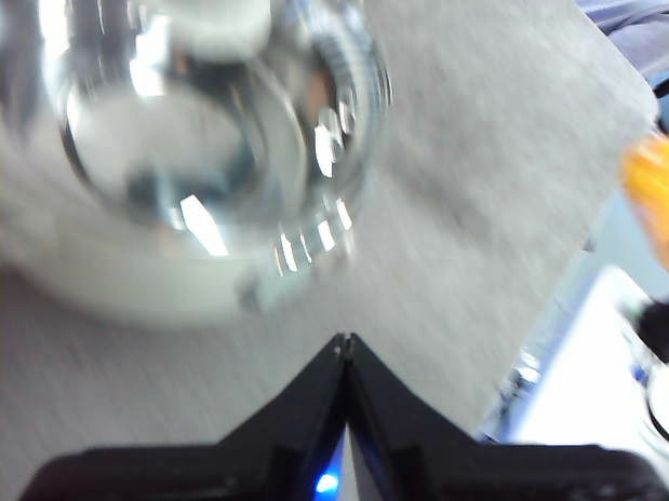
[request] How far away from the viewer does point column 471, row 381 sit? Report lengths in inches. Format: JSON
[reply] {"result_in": 16.5}
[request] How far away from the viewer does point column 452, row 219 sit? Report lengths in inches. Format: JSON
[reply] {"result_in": 19.0}
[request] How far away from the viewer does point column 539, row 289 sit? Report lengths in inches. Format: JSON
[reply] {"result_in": 19.4}
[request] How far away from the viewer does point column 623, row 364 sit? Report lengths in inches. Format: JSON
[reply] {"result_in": 19.5}
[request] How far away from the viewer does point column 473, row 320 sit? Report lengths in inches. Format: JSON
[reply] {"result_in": 17.5}
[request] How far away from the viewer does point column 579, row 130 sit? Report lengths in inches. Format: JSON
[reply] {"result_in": 24.6}
